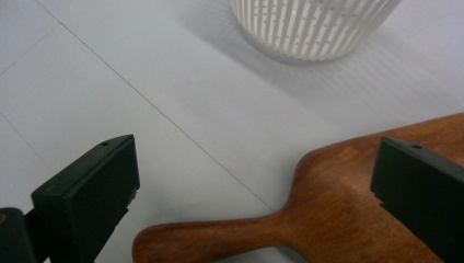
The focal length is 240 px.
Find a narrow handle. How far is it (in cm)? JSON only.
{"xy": [201, 241], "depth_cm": 14.5}
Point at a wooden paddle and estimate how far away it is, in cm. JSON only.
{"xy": [333, 223], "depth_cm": 12.4}
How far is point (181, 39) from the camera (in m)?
0.211
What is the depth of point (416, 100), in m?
0.178
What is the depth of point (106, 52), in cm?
21.4
